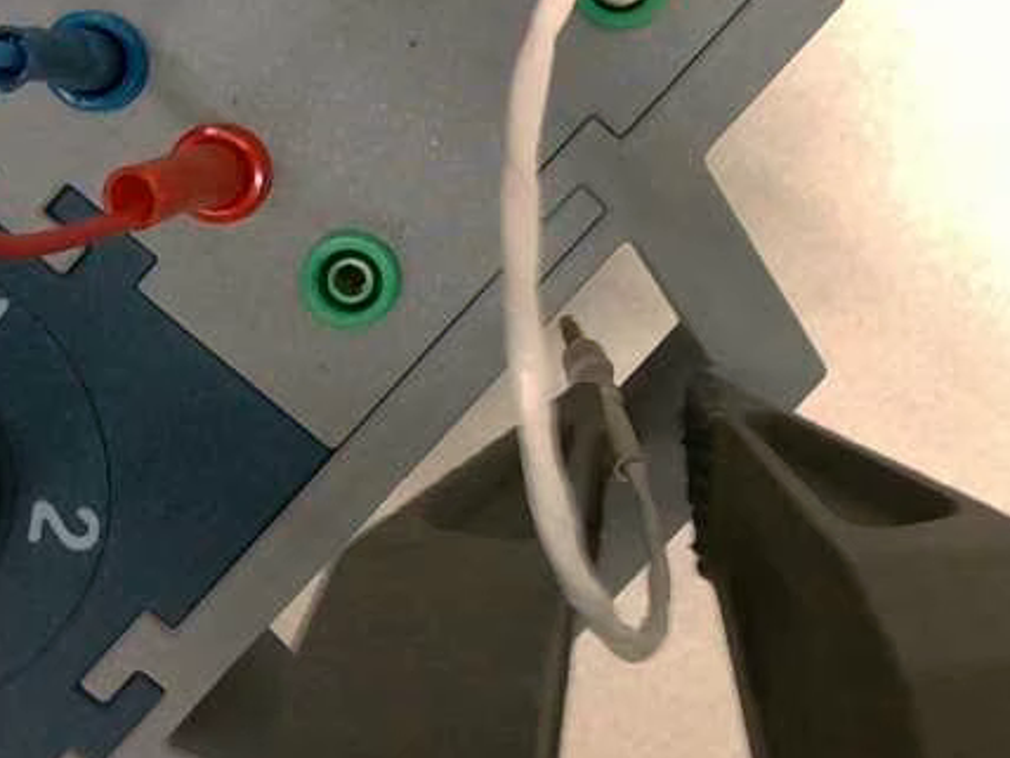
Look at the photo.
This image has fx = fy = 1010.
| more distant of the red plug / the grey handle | grey handle |
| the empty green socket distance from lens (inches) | 6 |
